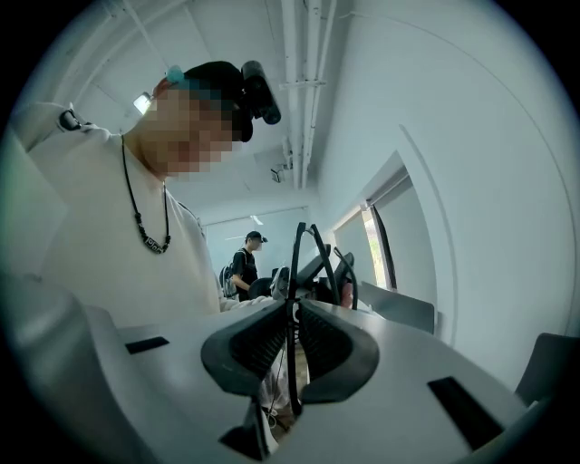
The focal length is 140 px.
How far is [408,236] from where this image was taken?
83.8cm

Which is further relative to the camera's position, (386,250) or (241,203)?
(241,203)

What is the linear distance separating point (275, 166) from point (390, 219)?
2.55m

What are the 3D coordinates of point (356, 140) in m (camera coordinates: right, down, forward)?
(0.560, -0.801, 1.003)

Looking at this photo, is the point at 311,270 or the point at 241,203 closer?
the point at 311,270

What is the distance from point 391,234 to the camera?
103.9 centimetres

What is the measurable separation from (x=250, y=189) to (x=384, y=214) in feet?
8.44

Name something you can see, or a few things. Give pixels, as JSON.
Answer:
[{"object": "glasses", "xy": [331, 273]}, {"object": "person", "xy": [242, 264]}]

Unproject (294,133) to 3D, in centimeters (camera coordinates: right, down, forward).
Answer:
(3.5, -138.3, 169.3)

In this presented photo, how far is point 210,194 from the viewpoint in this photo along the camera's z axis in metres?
2.85

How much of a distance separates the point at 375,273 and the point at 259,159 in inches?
120.78

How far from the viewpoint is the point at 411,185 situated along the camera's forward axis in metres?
0.73

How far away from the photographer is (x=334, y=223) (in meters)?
2.02

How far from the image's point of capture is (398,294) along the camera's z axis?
621 mm

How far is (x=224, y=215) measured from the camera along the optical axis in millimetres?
2758

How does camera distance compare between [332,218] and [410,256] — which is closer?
[410,256]

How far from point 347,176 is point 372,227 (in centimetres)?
59.5

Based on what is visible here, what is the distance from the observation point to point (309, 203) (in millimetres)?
2724
